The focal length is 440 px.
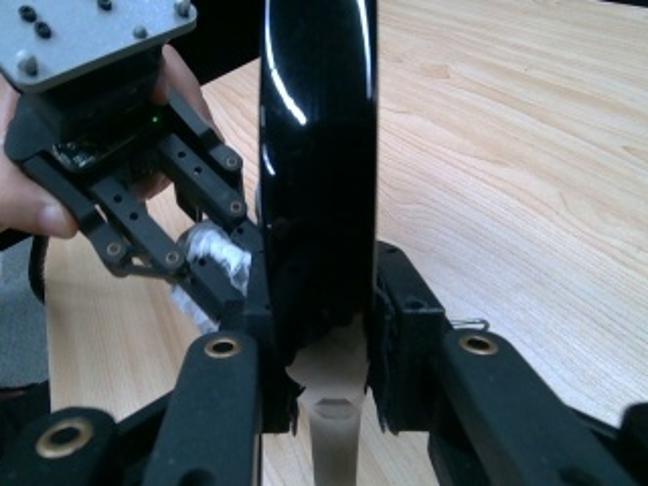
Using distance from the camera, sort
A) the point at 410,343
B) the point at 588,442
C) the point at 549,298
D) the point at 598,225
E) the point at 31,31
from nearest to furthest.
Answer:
the point at 588,442, the point at 410,343, the point at 31,31, the point at 549,298, the point at 598,225

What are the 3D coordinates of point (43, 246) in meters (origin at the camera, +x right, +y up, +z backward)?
(-0.263, -0.003, -0.390)

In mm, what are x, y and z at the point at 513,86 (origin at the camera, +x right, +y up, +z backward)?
(165, 138, -399)

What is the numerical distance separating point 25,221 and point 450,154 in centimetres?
29.4

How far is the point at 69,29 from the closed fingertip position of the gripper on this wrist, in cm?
10.4

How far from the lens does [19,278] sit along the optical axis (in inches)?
56.59

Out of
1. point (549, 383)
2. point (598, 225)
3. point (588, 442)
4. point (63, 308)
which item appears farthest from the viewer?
point (63, 308)

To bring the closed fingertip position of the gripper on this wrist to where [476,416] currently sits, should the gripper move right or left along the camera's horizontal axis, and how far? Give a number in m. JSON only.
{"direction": "right", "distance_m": 0.021}

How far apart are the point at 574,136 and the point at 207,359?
34.9 cm

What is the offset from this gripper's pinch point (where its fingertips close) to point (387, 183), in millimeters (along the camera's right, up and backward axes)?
(49, 53, -234)

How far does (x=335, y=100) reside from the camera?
2.18 inches

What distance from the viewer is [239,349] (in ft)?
0.230

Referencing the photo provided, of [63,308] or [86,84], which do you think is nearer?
[86,84]

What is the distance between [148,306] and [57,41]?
22.1 cm

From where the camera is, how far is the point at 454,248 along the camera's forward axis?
0.288 metres

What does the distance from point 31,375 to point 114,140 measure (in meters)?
1.268

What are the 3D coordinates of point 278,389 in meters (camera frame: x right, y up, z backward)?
(-0.008, -0.026, -0.077)

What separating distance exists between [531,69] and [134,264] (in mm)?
392

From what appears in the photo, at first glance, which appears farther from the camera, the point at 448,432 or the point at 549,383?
the point at 549,383

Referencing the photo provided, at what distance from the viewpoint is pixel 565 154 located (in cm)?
32.5

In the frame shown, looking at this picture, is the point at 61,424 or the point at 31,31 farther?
the point at 31,31

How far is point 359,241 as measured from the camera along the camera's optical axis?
6.1 centimetres

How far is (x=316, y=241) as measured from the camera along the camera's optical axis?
0.200 feet

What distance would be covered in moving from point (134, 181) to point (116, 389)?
15.1cm

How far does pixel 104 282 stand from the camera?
339mm

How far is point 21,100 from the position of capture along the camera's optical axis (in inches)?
6.54

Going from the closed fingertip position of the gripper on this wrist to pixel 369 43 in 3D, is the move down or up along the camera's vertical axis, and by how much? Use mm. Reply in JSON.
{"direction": "up", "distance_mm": 31}
